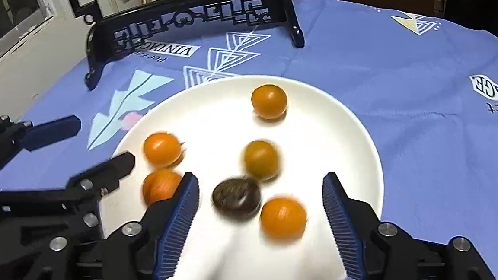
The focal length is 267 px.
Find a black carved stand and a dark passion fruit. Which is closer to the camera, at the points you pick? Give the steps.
Black carved stand: pixel (191, 19), depth ≈ 43.8 cm
Dark passion fruit: pixel (237, 198), depth ≈ 20.5 cm
Compare the depths: 20.5 < 43.8
Closer to the camera: dark passion fruit
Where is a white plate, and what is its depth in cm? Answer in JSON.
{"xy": [346, 128], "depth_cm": 24.8}
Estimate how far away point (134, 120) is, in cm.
32.6
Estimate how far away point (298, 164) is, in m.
0.248
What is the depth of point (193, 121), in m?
0.299
